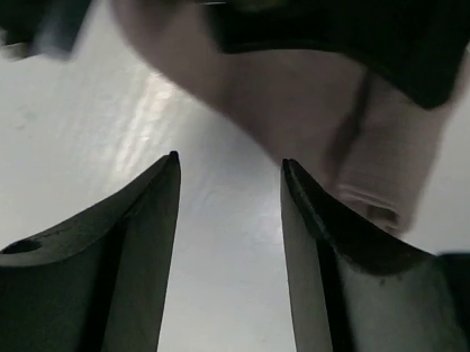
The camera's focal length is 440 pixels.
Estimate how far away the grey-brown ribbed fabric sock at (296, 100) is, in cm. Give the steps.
Actual size ≈ 16.2 cm
Edges: (115, 8), (429, 168)
Size in pixels = sqrt((429 - 115)^2 + (168 - 8)^2) = 352 px
Depth = focal length * actual size / size in pixels = 440 * 16.2 / 352 = 20.2 cm
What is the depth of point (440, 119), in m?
0.203
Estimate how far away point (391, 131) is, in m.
0.198
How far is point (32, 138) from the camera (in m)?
0.223
